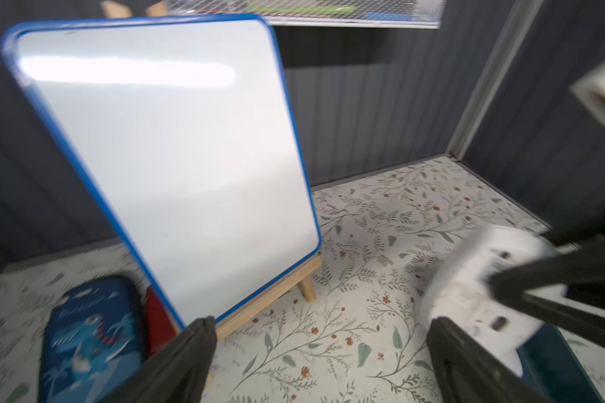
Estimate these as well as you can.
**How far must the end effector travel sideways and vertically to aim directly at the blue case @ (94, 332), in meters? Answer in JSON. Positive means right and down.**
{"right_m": -0.308, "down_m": 0.204}

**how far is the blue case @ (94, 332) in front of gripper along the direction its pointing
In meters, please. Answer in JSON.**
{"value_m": 0.139}

